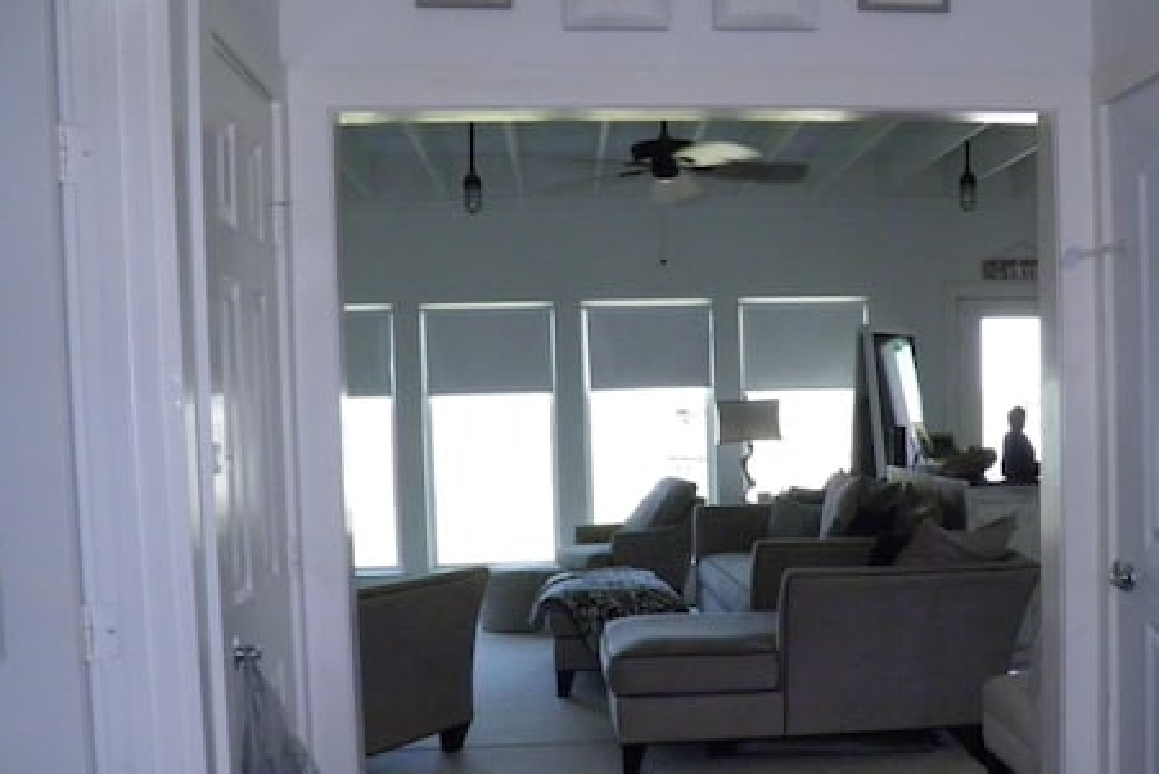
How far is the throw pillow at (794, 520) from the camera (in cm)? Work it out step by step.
Opposite edges: (769, 517), (820, 517)
True size ≈ 27.8 cm
Apparent size = 820 - 769 = 51 px
Focal length ≈ 1200 px
Depth = focal length · true size / apparent size = 1200 · 27.8 / 51 = 654.1 cm
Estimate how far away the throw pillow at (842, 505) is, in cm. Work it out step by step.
Opposite edges: (849, 472), (827, 538)
True size ≈ 31.0 cm
Apparent size = √((849 - 827)² + (538 - 472)²) = 70 px
Depth = focal length · true size / apparent size = 1200 · 31.0 / 70 = 531.4 cm
